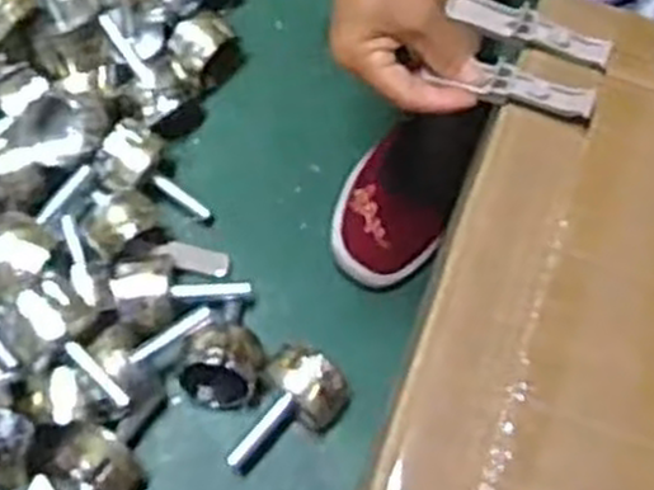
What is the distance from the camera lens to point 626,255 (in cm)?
56.8

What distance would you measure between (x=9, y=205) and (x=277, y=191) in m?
0.23

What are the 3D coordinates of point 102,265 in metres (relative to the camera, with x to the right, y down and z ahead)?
(-0.182, 0.016, 0.811)

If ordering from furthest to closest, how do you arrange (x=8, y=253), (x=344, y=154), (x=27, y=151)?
(x=344, y=154) → (x=27, y=151) → (x=8, y=253)

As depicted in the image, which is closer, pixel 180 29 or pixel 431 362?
pixel 431 362

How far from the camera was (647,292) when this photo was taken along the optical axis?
56.2 centimetres

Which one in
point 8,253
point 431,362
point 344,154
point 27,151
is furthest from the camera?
point 344,154

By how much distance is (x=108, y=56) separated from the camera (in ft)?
2.88

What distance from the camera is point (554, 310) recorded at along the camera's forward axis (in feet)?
1.80

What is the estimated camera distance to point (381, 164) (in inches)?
34.04

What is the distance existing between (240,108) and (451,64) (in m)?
0.38

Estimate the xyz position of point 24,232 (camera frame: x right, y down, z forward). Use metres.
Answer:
(-0.227, -0.010, 0.748)

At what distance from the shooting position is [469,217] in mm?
567

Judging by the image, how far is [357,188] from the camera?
0.87 meters

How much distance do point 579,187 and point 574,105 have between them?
0.05 m

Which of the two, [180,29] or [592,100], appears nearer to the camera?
[592,100]

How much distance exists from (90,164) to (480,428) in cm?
44.1

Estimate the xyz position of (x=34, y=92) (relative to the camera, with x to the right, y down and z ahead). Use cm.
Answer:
(-25.4, -13.4, 86.1)

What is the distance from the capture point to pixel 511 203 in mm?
570

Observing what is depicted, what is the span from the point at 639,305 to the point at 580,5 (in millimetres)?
195

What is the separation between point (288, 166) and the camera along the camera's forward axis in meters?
0.91

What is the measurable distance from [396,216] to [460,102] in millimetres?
260
